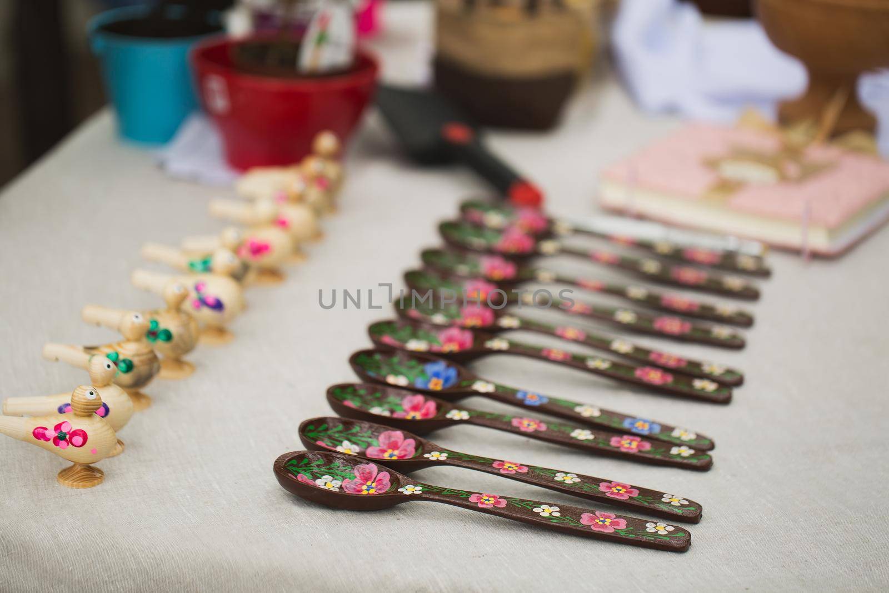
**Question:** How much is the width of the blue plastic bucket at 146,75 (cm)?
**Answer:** around 10.3 cm

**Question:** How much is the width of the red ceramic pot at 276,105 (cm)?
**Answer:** around 11.4 cm

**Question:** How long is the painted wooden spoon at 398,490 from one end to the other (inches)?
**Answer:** around 7.9 in

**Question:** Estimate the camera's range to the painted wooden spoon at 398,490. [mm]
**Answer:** around 640 mm

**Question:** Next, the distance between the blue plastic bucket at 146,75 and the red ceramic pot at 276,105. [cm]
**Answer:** around 11.8 cm

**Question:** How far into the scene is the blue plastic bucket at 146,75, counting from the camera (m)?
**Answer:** around 0.971 m

